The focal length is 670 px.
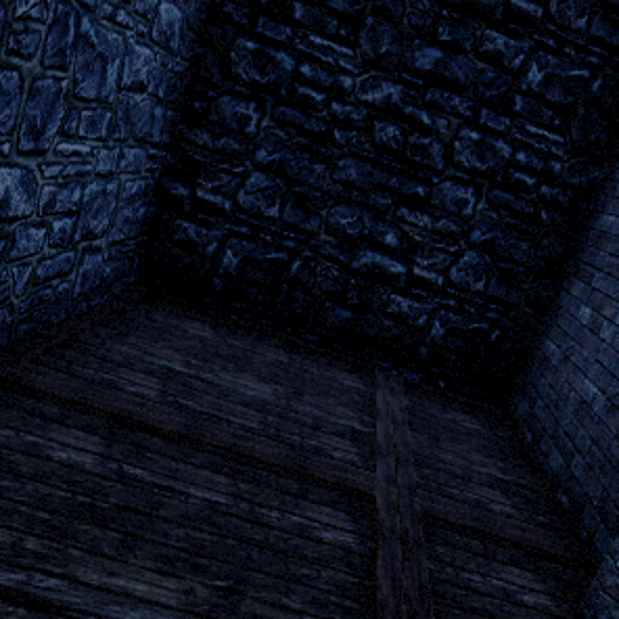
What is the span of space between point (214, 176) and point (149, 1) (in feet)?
6.93

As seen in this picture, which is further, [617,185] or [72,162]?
[617,185]

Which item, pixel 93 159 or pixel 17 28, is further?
pixel 93 159

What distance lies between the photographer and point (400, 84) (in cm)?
776

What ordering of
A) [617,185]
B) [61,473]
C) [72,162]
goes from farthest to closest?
[617,185] > [72,162] > [61,473]

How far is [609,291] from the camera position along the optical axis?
6.35 meters

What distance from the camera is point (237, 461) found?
4608mm

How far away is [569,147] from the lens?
7793mm

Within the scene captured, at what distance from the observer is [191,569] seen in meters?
3.33

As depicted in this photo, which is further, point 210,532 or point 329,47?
point 329,47

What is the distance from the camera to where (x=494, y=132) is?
25.5 feet

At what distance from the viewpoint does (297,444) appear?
514 cm

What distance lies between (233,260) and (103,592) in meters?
5.33

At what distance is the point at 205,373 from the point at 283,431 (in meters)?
1.06

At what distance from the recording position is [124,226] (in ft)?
23.4

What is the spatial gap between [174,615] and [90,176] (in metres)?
3.98

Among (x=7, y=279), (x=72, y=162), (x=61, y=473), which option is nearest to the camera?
(x=61, y=473)

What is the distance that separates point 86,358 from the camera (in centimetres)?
550

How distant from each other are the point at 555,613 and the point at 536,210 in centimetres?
520

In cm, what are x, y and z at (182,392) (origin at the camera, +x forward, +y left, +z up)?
(543, 98, -69)

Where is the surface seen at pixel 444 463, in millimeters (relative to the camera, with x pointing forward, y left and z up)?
(5701, -1204, -1376)

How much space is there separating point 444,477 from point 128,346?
2.95m

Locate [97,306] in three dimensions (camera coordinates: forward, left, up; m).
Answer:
(6.68, 1.96, -0.02)
